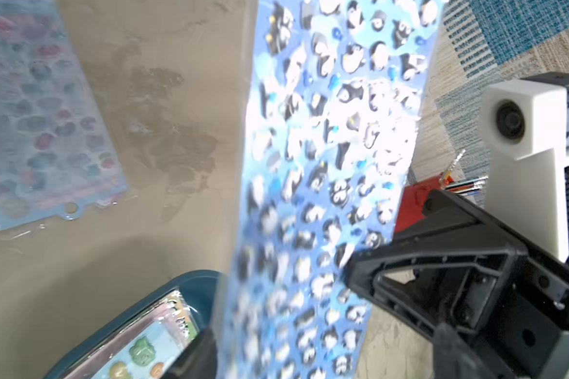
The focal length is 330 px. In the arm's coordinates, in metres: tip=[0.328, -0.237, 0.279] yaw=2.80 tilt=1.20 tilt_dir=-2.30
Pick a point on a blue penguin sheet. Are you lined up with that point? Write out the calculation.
Blue penguin sheet: at (347, 16)
Where the gripper would land, going straight down: (232, 350)
Gap right in the picture ≈ -0.016 m (measured parallel to the ground, though from here the point appears right of the landing spot)
Gap up in the picture ≈ 0.097 m
Picture right, in the arm's axes = (cos(yaw), sin(yaw)) = (cos(2.80), sin(2.80)) = (-0.942, 0.335)
Picture up, in the arm's axes = (-sin(yaw), cos(yaw)) = (-0.335, -0.942)
Move = gap right × picture right + gap up × picture up = -0.016 × (-0.942, 0.335) + 0.097 × (-0.335, -0.942) = (-0.017, -0.097) m
Target = tip + move = (0.328, -0.237) + (-0.017, -0.097) = (0.311, -0.334) m
Distance to move = √((-0.017)² + (-0.097)²) = 0.098 m
Lined up (within 0.02 m)? 0.098 ≥ 0.02, so no
